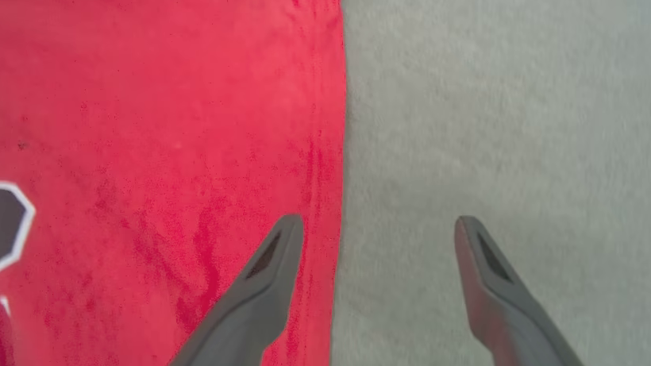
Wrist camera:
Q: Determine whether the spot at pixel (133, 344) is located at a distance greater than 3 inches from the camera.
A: Yes
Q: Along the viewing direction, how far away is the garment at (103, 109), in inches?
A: About 8.9 inches
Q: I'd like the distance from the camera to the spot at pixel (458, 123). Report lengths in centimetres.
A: About 22.0 centimetres
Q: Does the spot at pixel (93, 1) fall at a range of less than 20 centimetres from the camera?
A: No
